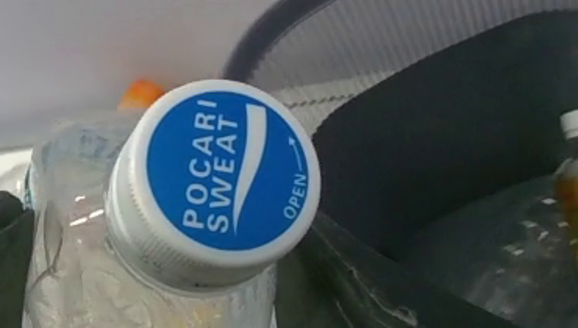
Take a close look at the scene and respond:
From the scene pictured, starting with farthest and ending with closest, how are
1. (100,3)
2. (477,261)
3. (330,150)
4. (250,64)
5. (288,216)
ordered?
(100,3) → (477,261) → (330,150) → (250,64) → (288,216)

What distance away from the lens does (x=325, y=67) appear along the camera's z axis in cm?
41.7

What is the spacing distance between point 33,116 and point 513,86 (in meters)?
0.59

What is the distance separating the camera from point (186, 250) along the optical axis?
0.09 meters

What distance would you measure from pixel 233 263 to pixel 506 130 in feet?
1.49

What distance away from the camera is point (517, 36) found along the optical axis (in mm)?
444

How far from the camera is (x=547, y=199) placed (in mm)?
539

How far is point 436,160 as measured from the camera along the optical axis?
527 mm

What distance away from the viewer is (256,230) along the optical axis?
95 mm

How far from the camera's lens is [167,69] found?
0.73m

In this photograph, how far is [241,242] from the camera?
3.68 inches

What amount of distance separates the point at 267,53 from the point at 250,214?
0.30m

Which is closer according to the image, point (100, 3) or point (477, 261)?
point (477, 261)

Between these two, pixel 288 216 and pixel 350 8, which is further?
pixel 350 8

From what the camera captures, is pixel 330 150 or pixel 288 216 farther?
pixel 330 150

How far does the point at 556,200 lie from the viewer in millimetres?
501

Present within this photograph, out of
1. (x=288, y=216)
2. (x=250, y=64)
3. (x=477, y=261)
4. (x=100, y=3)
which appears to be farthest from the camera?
(x=100, y=3)

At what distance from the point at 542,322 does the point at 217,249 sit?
44.0 cm

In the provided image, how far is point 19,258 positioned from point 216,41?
573mm

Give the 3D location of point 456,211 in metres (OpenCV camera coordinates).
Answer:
(0.133, 0.038, 0.592)

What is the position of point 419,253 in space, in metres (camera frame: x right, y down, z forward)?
(0.101, 0.071, 0.579)

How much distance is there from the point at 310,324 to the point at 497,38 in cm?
36.8

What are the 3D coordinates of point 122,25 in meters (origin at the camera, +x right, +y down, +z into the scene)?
(-0.168, -0.140, 0.660)
